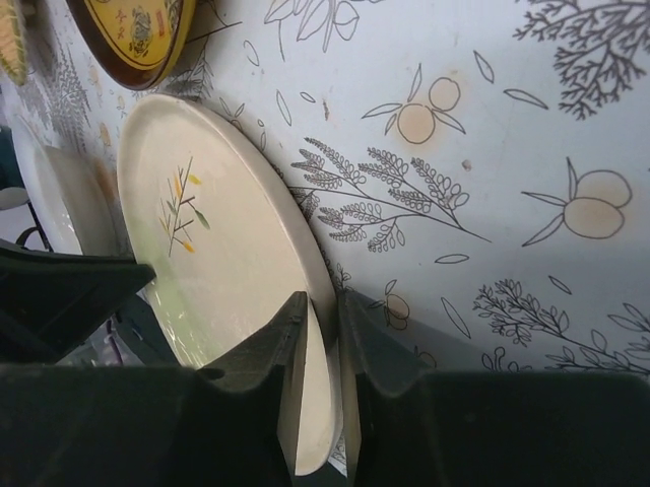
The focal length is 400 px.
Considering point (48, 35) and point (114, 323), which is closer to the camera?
point (48, 35)

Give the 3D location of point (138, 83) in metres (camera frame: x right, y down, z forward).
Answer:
(-0.085, -0.075, 0.180)

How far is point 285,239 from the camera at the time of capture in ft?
0.531

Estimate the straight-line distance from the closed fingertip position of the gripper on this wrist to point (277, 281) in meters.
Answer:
0.037

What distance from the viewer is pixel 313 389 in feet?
0.596

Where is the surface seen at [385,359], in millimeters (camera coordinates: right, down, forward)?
(12, 23, 82)

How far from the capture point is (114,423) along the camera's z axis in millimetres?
31

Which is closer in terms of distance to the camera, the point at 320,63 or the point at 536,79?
the point at 536,79

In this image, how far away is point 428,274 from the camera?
0.120 meters

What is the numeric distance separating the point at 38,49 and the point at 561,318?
1.478 feet

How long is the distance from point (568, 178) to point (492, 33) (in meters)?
0.035

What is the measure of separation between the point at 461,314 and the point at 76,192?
321 millimetres

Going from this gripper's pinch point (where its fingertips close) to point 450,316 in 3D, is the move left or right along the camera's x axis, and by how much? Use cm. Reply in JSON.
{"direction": "right", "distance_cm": 3.9}

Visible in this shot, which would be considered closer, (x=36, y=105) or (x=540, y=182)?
(x=540, y=182)

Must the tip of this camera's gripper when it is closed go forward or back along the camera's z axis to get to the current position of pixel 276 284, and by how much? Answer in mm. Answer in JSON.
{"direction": "forward", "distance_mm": 32}

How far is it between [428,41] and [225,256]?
0.483ft

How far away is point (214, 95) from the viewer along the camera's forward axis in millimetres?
171

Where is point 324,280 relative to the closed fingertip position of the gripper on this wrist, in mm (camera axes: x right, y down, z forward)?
(1, -7, 1)

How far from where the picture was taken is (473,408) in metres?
0.032

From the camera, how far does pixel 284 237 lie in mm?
162

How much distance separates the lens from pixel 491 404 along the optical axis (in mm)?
32

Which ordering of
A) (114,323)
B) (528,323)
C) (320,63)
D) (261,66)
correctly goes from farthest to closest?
(114,323) → (261,66) → (320,63) → (528,323)

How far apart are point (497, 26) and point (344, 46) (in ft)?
0.146

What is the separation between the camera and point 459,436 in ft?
0.099

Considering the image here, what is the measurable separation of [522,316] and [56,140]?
1.584ft

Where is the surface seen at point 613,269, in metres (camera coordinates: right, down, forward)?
(0.061, 0.005, 0.083)

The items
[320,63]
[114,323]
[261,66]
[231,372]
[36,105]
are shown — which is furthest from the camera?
[114,323]
